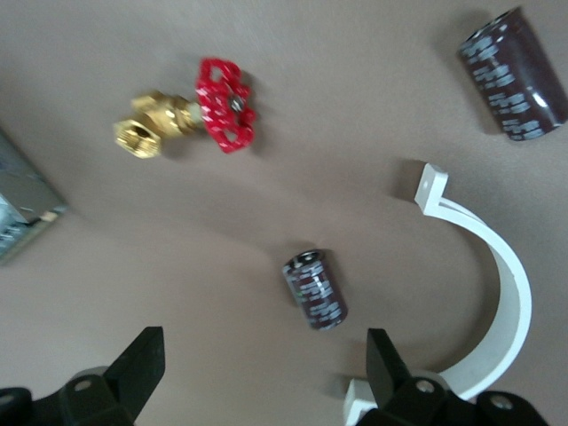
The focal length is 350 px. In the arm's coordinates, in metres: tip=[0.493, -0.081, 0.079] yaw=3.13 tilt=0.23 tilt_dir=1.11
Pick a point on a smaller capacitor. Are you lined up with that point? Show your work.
Smaller capacitor: at (316, 289)
Spot straight below the gripper: (284, 269)
Error right in the image ≈ 0.023 m
Error up in the image ≈ -0.003 m
Image right, in the arm's axes = (cos(yaw), sin(yaw)) = (cos(3.13), sin(3.13)) = (-1.000, 0.012)
Image up, in the arm's axes = (-sin(yaw), cos(yaw)) = (-0.012, -1.000)
Move = error right × image right + error up × image up = 0.023 × (-1.000, 0.012) + (-0.003) × (-0.012, -1.000) = (-0.023, 0.003) m
Target = tip + move = (0.493, -0.081) + (-0.023, 0.003) = (0.470, -0.078) m
Length of the move = √((-0.023)² + 0.003²) = 0.023 m
Lined up (within 0.02 m)? 0.023 ≥ 0.02, so no
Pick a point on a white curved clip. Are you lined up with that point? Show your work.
White curved clip: at (514, 302)
Spot straight below the gripper: (284, 269)
Error right in the image ≈ 0.149 m
Error up in the image ≈ -0.009 m
Image right, in the arm's axes = (cos(yaw), sin(yaw)) = (cos(3.13), sin(3.13)) = (-1.000, 0.012)
Image up, in the arm's axes = (-sin(yaw), cos(yaw)) = (-0.012, -1.000)
Move = error right × image right + error up × image up = 0.149 × (-1.000, 0.012) + (-0.009) × (-0.012, -1.000) = (-0.149, 0.011) m
Target = tip + move = (0.493, -0.081) + (-0.149, 0.011) = (0.344, -0.070) m
Length of the move = √((-0.149)² + 0.011²) = 0.149 m
Lined up (within 0.02 m)? 0.149 ≥ 0.02, so no
